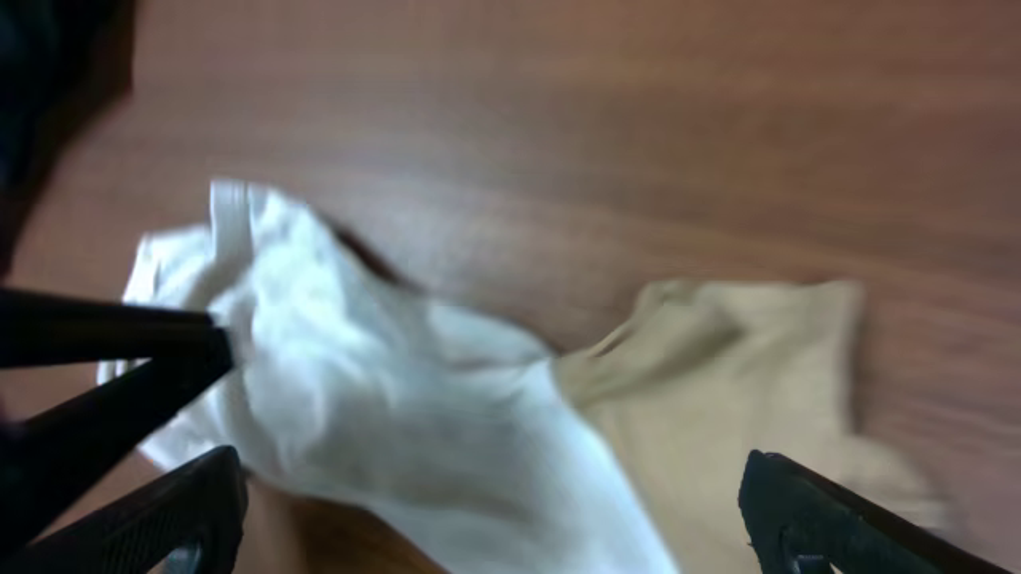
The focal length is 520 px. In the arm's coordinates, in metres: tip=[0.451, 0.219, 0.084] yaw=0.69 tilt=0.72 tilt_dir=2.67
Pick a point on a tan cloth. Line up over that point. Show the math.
Tan cloth: pixel (713, 381)
Going straight down, the gripper lands at: (597, 439)
Error right in the image: about 0.040 m
Error up in the image: about 0.020 m
Image right, in the arm's axes = (cos(yaw), sin(yaw)) = (cos(0.69), sin(0.69)) = (0.771, 0.637)
Image up, in the arm's axes = (-sin(yaw), cos(yaw)) = (-0.637, 0.771)
Move = error right * image right + error up * image up = 0.040 * (0.771, 0.637) + 0.020 * (-0.637, 0.771) = (0.018, 0.041) m
Target = tip + move = (0.451, 0.219) + (0.018, 0.041) = (0.469, 0.260) m
Distance to move = sqrt(0.018^2 + 0.041^2) = 0.045 m
Lined up already (within 0.02 m)? 0.045 >= 0.02, so no
